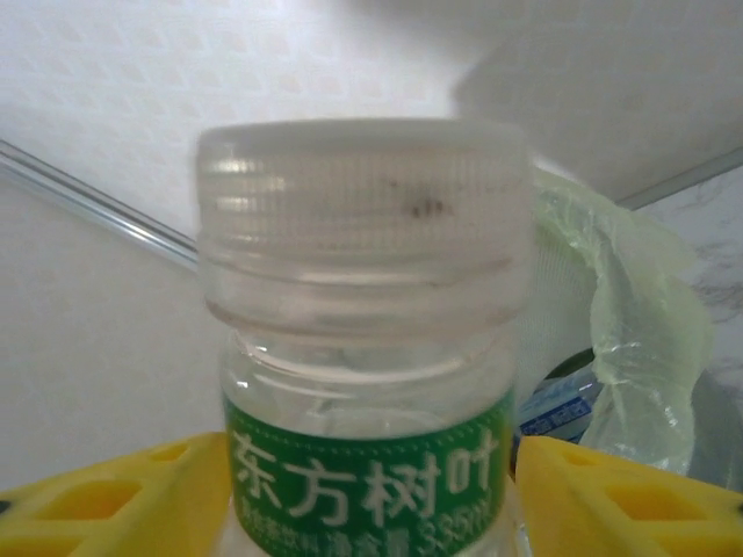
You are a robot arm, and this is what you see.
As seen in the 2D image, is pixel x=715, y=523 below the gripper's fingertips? yes
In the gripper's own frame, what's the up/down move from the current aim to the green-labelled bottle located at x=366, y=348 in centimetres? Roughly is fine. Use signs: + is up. 2
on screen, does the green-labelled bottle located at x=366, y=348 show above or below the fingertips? above
